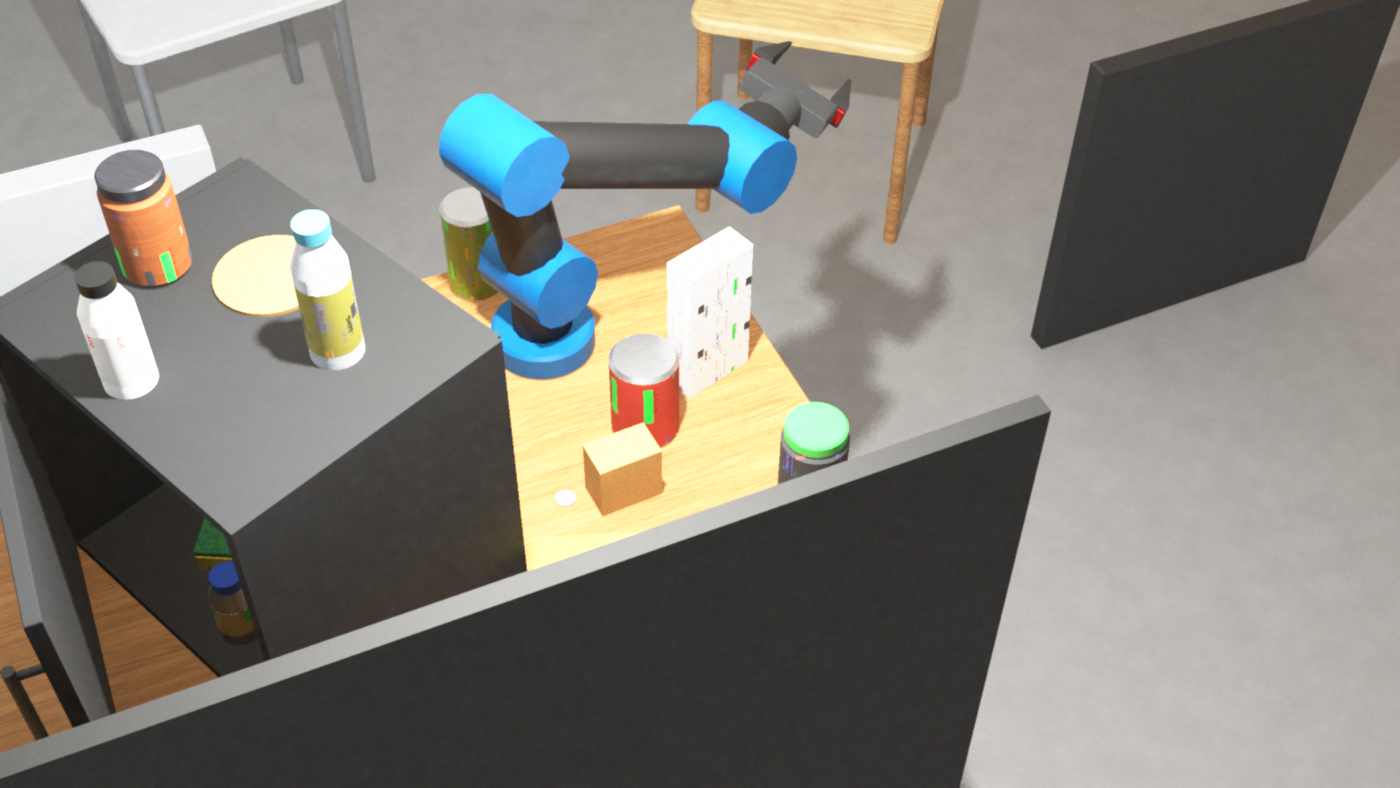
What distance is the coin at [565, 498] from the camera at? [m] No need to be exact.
1.8

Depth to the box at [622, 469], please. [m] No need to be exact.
1.7

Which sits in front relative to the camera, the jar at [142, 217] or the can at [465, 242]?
jar

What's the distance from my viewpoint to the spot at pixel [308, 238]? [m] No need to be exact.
1.3

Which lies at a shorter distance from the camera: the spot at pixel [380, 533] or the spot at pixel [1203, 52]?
spot at pixel [380, 533]

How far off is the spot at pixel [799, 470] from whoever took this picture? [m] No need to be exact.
1.7

